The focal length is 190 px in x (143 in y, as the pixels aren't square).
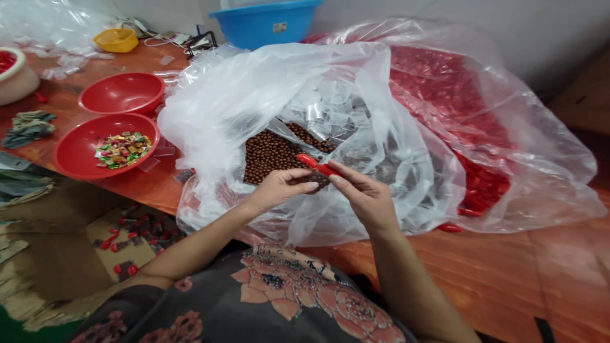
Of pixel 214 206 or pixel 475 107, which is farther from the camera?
pixel 475 107

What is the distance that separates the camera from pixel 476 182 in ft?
1.80

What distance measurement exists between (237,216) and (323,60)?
0.41m

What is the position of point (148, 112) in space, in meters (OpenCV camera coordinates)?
(-0.460, -0.230, 0.447)

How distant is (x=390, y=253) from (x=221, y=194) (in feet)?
0.99

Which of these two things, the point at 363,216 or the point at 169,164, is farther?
the point at 169,164

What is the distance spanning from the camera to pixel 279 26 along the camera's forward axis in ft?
1.44

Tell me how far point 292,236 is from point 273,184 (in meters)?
0.16

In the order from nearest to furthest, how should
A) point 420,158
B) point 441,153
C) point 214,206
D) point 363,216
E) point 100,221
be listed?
point 363,216, point 214,206, point 420,158, point 441,153, point 100,221

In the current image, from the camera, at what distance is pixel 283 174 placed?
30.0cm

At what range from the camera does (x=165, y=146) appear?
45.7 centimetres

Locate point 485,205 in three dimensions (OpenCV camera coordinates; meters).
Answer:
(0.393, 0.096, 0.556)

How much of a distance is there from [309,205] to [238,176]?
0.588ft

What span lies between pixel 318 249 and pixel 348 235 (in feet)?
0.31

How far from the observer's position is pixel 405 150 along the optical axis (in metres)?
0.43

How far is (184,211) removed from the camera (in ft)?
1.20

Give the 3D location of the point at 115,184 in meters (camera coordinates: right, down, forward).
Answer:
(-0.500, 0.052, 0.401)

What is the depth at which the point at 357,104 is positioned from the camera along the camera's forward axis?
51.5 centimetres

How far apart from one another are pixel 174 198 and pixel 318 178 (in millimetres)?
357

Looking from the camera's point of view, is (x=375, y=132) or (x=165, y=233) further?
(x=165, y=233)

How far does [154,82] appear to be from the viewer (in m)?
0.47

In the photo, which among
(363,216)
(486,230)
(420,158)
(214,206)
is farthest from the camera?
(486,230)

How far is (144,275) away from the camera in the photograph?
0.24 m
